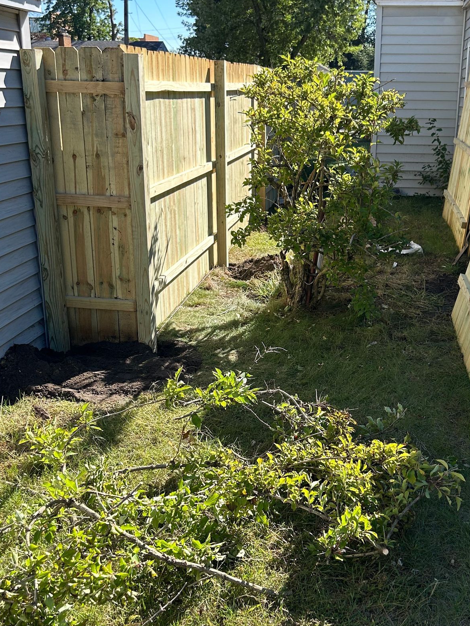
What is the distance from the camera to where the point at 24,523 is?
2.93 metres

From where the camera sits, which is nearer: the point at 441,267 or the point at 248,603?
the point at 248,603

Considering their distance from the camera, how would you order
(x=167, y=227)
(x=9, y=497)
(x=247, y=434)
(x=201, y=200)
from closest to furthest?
(x=9, y=497) < (x=247, y=434) < (x=167, y=227) < (x=201, y=200)

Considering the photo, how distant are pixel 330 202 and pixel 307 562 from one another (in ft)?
11.8

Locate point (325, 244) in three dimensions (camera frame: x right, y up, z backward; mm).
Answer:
(755, 574, -6004)

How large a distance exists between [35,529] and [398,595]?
5.03 ft

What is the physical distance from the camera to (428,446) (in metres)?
4.09

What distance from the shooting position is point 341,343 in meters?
5.84

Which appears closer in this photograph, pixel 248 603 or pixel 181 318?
pixel 248 603

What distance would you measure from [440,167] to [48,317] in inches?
348

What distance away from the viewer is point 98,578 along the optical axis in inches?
105

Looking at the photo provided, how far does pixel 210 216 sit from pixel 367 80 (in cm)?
255

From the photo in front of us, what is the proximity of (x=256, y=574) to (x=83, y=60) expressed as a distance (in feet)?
12.6

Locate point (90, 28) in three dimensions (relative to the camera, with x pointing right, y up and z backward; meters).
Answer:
(-10.13, 20.12, -52.91)

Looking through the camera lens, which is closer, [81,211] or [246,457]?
[246,457]

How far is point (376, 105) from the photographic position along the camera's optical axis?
6271mm

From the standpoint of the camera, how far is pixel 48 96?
216 inches

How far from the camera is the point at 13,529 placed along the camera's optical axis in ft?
10.4

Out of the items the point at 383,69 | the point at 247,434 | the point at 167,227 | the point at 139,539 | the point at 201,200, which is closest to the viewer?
the point at 139,539

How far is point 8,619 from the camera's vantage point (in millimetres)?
2644

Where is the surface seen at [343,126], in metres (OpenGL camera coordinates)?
(0.95, 1.63, -6.34)

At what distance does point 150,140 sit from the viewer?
18.6 feet

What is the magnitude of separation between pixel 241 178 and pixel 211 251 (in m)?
2.06
